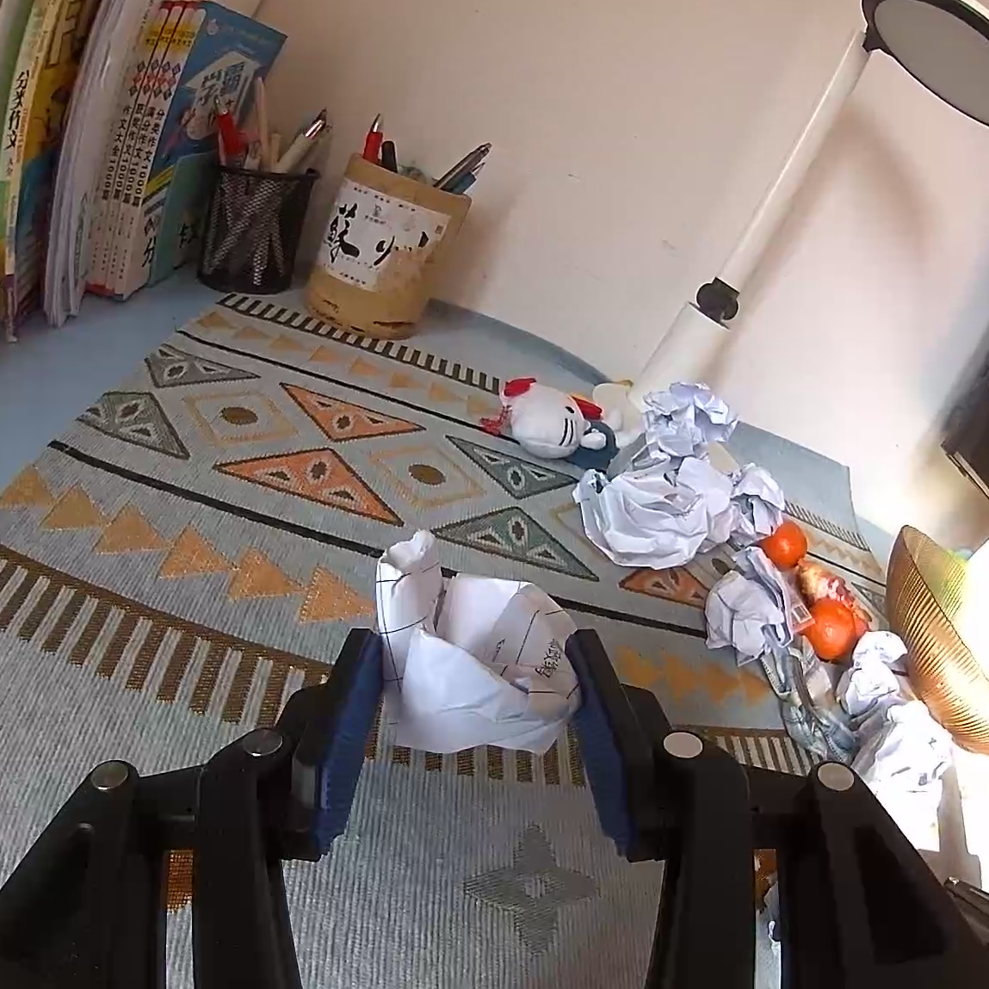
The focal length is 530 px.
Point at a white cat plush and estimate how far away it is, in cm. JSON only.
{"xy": [544, 419], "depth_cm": 30.1}
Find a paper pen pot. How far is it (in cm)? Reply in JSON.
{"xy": [391, 229], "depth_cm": 31.9}
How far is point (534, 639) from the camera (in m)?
0.122
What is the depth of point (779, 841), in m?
0.060
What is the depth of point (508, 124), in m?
0.348
